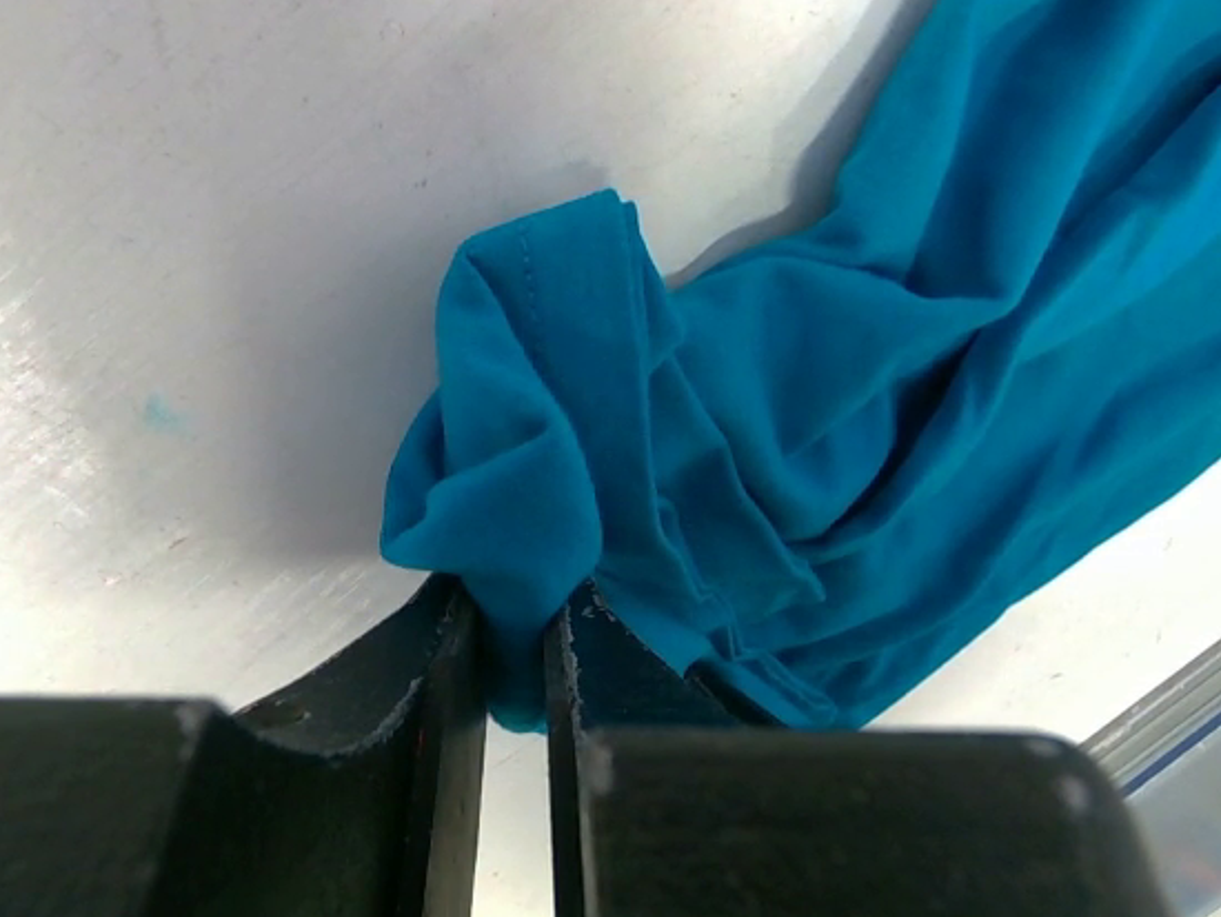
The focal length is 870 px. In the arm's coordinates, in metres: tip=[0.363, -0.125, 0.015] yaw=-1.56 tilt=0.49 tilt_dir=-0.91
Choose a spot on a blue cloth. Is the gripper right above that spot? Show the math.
Blue cloth: pixel (813, 458)
Going straight down, the gripper lands at: (506, 531)
Offset right in the picture ≈ 0.053 m
Offset up in the picture ≈ 0.012 m
Picture right, in the arm's axes = (cos(yaw), sin(yaw)) = (cos(-1.56), sin(-1.56)) = (0.011, -1.000)
Picture up, in the arm's axes = (-sin(yaw), cos(yaw)) = (1.000, 0.011)
Move = offset right × picture right + offset up × picture up = 0.053 × (0.011, -1.000) + 0.012 × (1.000, 0.011) = (0.013, -0.053) m
Goal = tip + move = (0.363, -0.125) + (0.013, -0.053) = (0.376, -0.178) m
Distance to move = √(0.013² + (-0.053)²) = 0.055 m
Lined up (within 0.02 m)? 0.055 ≥ 0.02, so no
